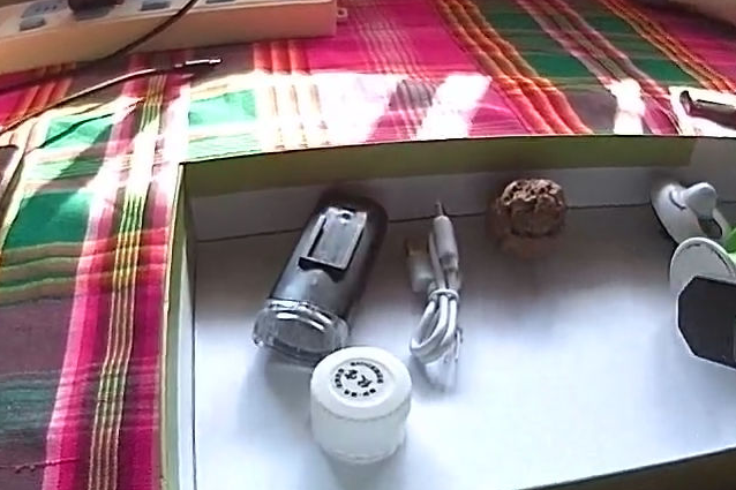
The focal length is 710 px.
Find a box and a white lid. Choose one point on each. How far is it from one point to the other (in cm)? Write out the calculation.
Box: pixel (580, 397), depth ≈ 21.3 cm
White lid: pixel (357, 386), depth ≈ 18.4 cm
Gap in the image plane ≈ 6.5 cm
Depth gap = 21.3 − 18.4 = 2.9 cm
Total distance = √(gap in the image plane² + depth gap²) = √(6.5² + 2.9²) = 7.1 cm
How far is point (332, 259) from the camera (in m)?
0.214
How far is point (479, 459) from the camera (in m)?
0.195
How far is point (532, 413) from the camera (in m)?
0.208
